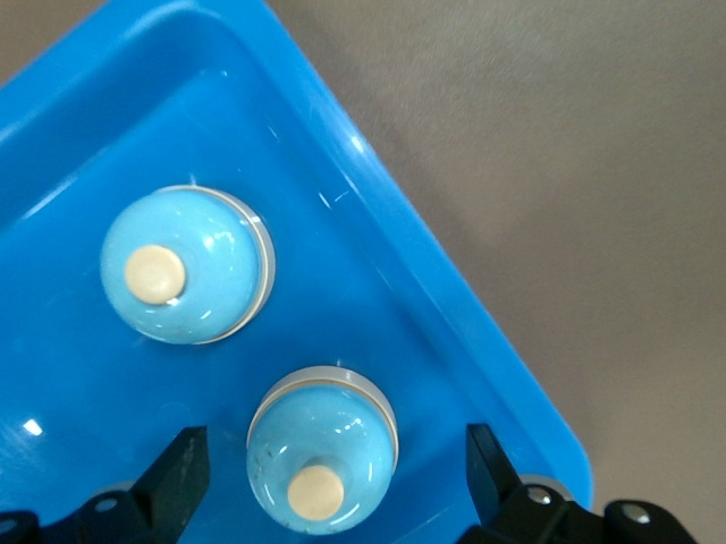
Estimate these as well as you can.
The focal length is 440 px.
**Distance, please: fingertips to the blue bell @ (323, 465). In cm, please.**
1.2 cm.

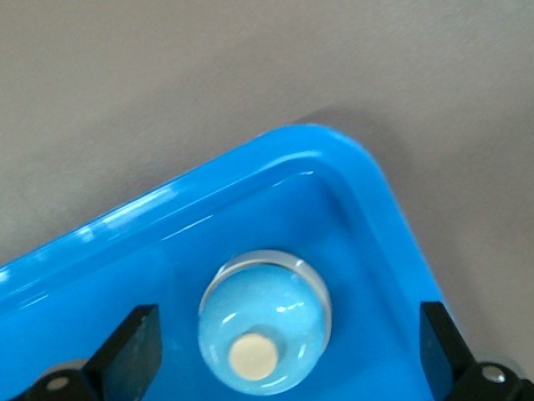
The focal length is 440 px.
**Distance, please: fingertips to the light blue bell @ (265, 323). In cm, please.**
3.2 cm.

